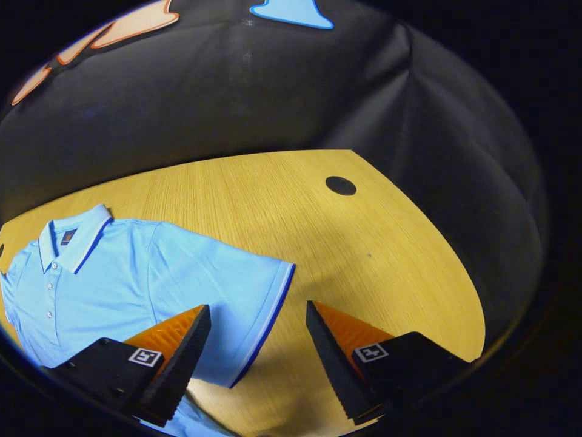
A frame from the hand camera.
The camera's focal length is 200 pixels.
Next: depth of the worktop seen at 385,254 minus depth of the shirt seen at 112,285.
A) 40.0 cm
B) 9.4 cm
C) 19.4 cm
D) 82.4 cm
B) 9.4 cm
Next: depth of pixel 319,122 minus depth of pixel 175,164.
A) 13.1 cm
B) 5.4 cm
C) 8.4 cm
C) 8.4 cm
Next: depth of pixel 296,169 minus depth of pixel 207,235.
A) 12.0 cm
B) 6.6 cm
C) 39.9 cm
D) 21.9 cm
A) 12.0 cm
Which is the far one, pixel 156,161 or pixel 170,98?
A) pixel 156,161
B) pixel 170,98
A) pixel 156,161
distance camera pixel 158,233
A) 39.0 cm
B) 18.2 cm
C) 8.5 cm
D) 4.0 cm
B) 18.2 cm
